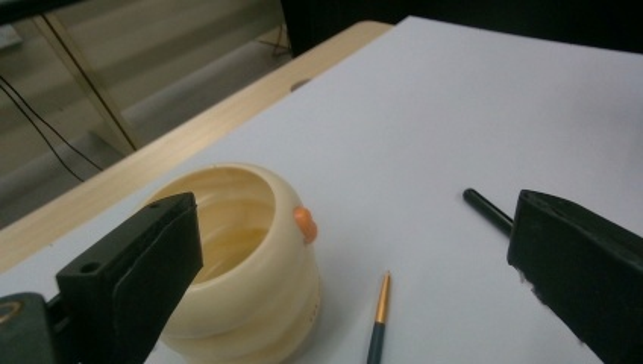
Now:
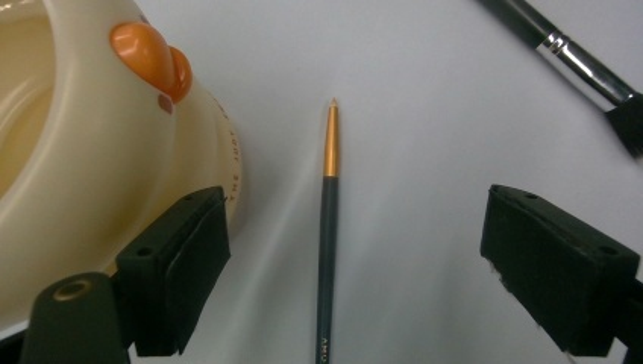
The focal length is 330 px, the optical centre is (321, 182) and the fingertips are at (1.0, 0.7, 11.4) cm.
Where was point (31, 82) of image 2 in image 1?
[224, 227]
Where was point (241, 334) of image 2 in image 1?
out of view
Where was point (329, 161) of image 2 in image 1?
[380, 311]
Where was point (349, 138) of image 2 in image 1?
[396, 297]
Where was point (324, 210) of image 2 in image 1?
[372, 347]
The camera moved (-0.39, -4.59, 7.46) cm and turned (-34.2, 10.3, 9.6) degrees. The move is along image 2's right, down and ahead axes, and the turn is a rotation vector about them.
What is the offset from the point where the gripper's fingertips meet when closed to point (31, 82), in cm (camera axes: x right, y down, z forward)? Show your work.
In image 1: (224, 227)
Lens distortion: small
Without the rotation = (224, 227) rotated by (34.2, -10.3, -9.6) degrees = (133, 39)
Shift in x = 133 − 31 = 102 px
Pixels from centre = 133 − 321 = -188 px
Depth = (focal length × move right − pixels from centre × move ahead) / shift = (330 × (-0.39) − (-188) × 7.46) / 102 = (-128.7 − (-1402.48)) / 102 = 1273.78 / 102 = 12.5 cm
Right of the camera = (x − centre x) × depth / focal length = (31 − 321) × 12.5 / 330 = -11.0 cm
Down from the camera = (y − centre y) × depth / focal length = (82 − 182) × 12.5 / 330 = -3.8 cm
From the fingertips = (right, down, depth) − fingertips = (-11.0, -3.8, 12.5) − (1.0, 0.7, 11.4) = (-12.0, -4.5, 1.1) cm
Between the fingers? no
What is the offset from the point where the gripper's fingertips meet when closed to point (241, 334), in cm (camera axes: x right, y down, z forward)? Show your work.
In image 1: out of view, so can't triangulate
Depth ≈ 14.9 cm
Right of the camera = (x − centre x) × depth / focal length = (241 − 321) × 14.9 / 330 = -3.6 cm
Down from the camera = (y − centre y) × depth / focal length = (334 − 182) × 14.9 / 330 = 6.9 cm
From the fingertips = (right, down, depth) − fingertips = (-3.6, 6.9, 14.9) − (1.0, 0.7, 11.4) = (-4.6, 6.2, 3.5) cm
Between the fingers? no
